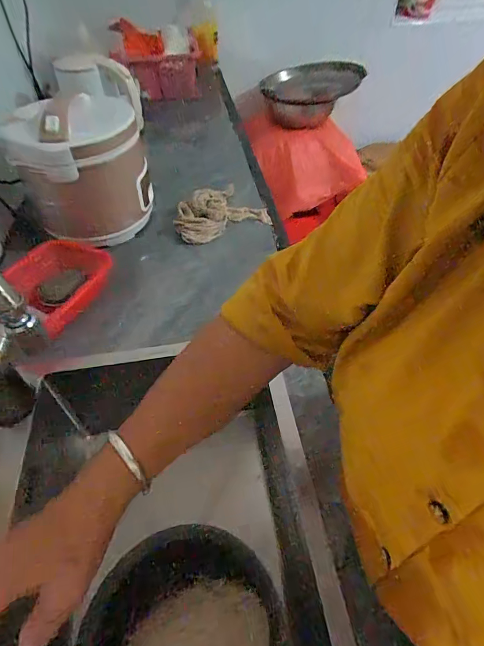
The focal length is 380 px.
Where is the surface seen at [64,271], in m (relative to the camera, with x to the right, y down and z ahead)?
(-0.320, -0.093, 0.696)

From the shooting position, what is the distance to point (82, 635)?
16.24 inches

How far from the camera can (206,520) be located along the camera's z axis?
570 millimetres

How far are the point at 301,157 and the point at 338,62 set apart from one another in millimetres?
275

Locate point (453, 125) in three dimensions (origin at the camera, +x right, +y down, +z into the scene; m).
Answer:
(0.118, -0.110, 0.215)

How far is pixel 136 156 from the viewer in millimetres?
698

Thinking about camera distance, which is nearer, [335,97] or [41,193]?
[41,193]

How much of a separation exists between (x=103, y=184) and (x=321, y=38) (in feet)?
2.304

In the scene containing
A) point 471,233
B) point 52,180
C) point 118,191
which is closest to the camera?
point 471,233

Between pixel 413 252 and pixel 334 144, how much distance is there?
1.326 meters

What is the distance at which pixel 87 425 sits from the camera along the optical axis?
1.884ft

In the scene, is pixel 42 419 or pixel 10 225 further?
pixel 10 225

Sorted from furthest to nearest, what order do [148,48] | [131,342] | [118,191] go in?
1. [148,48]
2. [118,191]
3. [131,342]

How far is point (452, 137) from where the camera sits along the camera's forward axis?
215 millimetres

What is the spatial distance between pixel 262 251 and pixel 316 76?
658 mm

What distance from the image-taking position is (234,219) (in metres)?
0.821

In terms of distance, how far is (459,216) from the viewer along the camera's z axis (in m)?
0.211

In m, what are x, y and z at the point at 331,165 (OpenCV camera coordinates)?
(0.332, -0.582, 1.422)

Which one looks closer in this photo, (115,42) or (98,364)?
(98,364)

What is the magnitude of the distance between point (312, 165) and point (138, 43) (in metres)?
0.669

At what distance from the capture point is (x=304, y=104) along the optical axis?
1186mm

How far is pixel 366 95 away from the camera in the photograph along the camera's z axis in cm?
136.4

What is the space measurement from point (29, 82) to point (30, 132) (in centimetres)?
62.0
